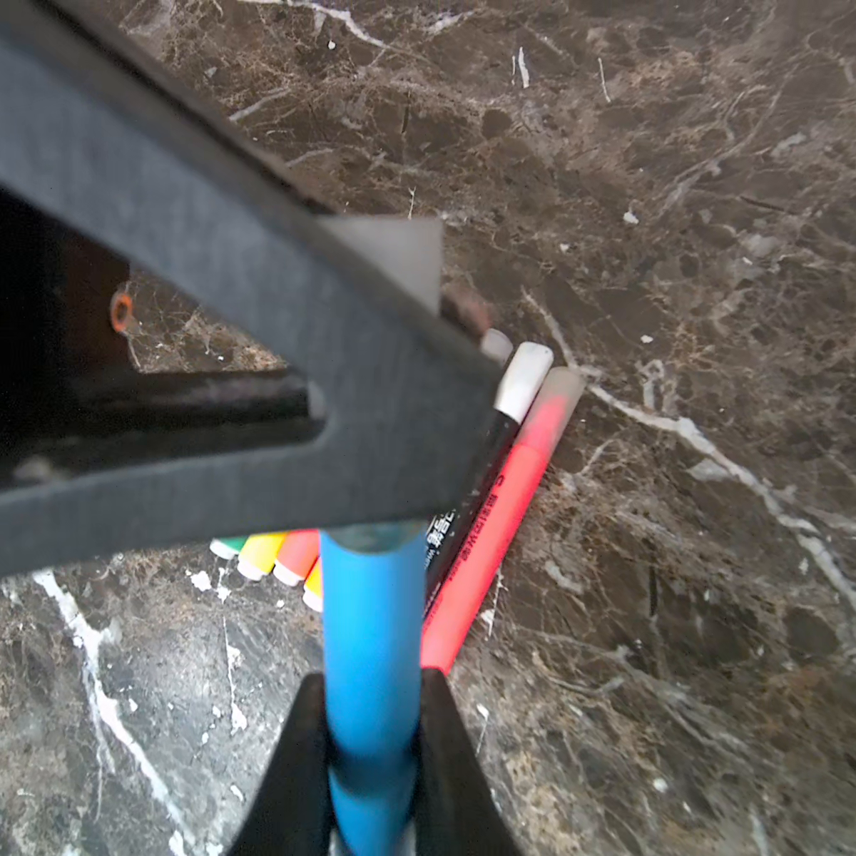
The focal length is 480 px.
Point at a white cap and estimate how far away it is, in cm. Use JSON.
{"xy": [529, 364], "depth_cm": 19.9}
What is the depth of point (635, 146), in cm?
22.9
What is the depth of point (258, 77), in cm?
30.2
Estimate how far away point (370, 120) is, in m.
0.272
